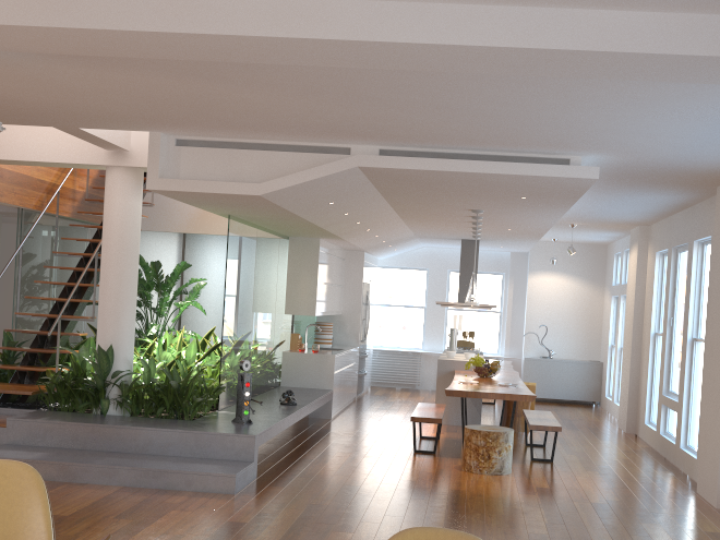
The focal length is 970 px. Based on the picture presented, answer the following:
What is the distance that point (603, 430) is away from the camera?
41.1ft

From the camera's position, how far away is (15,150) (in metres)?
8.85

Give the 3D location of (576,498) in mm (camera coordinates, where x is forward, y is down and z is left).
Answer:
(7809, 1878, -1784)

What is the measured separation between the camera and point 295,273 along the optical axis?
40.3ft

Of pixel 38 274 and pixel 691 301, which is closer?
pixel 691 301

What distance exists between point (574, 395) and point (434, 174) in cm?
932

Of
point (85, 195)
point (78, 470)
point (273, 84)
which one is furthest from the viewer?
point (85, 195)

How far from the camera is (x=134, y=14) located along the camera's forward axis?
4308 millimetres

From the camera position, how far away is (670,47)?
4032mm

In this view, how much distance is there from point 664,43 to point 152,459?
5314mm

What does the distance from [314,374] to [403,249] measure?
4.57 metres

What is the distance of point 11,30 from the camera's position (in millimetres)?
4454

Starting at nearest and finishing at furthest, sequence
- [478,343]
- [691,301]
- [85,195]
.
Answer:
[691,301]
[85,195]
[478,343]

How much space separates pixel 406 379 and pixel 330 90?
471 inches

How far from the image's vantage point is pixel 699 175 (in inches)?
307

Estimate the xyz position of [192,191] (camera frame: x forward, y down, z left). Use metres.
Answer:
(7.49, -0.59, 1.27)

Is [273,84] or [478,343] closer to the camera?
[273,84]

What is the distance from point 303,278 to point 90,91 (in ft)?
20.8

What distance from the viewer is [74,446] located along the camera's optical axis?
805 centimetres

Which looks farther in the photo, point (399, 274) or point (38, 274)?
point (399, 274)

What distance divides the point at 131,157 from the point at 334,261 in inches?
205

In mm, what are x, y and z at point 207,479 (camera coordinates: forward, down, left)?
(7302, 1582, 1147)

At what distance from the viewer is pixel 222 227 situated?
42.7ft
